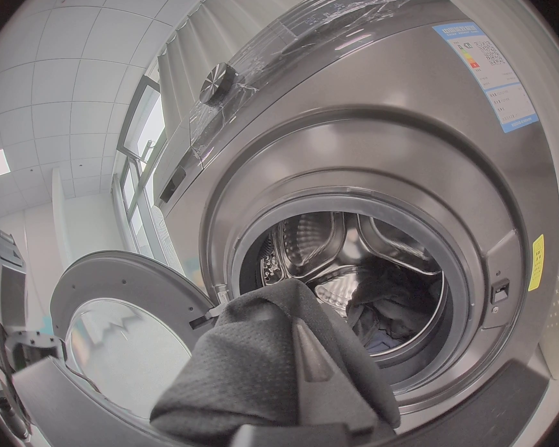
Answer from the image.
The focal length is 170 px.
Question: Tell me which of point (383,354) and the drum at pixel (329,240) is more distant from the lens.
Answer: The drum at pixel (329,240).

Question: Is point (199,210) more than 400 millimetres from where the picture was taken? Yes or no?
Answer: No.

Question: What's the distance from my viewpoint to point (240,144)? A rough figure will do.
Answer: Approx. 182 millimetres.

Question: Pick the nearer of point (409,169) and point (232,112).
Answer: Point (409,169).

